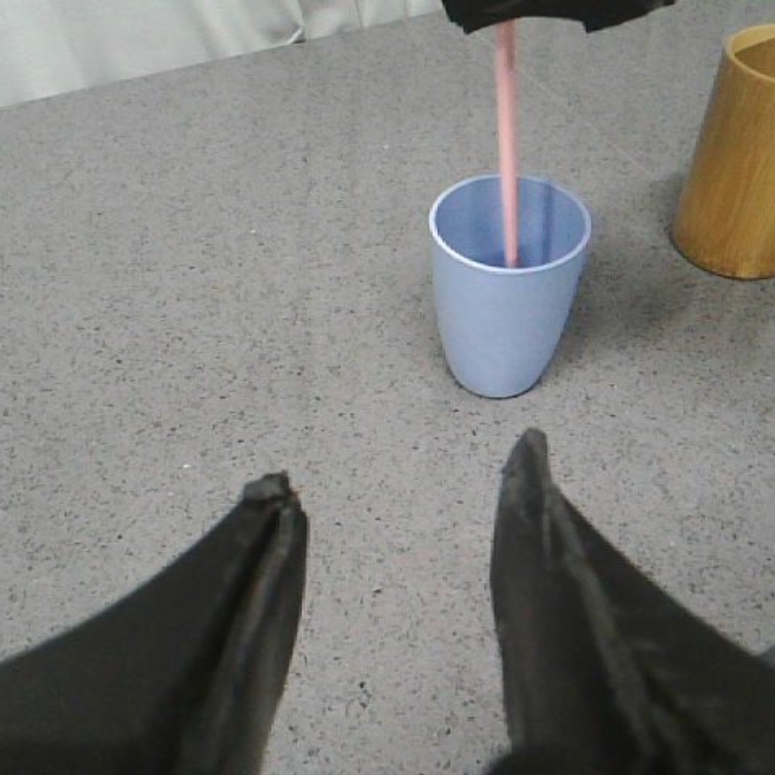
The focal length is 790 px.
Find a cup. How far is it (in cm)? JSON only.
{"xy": [502, 315], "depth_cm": 37.9}
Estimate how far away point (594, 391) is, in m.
0.445
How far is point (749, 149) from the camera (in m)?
0.451
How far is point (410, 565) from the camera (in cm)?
37.2
